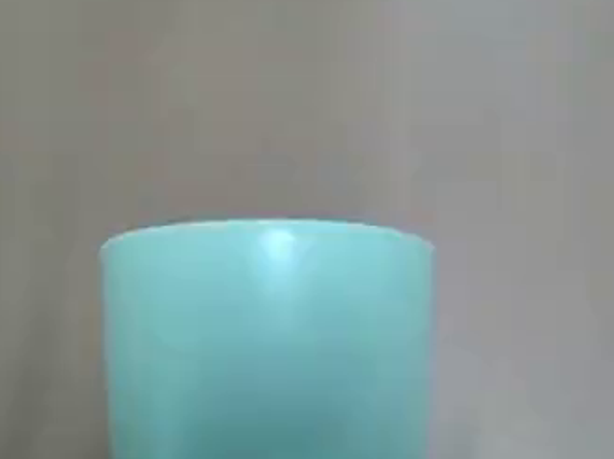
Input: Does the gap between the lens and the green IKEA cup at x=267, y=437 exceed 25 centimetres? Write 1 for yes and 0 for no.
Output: 0
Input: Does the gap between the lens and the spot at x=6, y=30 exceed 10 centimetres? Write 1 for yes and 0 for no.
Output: 1
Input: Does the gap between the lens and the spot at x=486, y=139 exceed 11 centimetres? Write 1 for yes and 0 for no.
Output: 1
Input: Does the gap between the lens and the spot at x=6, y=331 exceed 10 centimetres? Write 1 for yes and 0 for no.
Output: 1
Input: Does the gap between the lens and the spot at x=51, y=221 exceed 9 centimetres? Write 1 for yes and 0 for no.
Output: 1
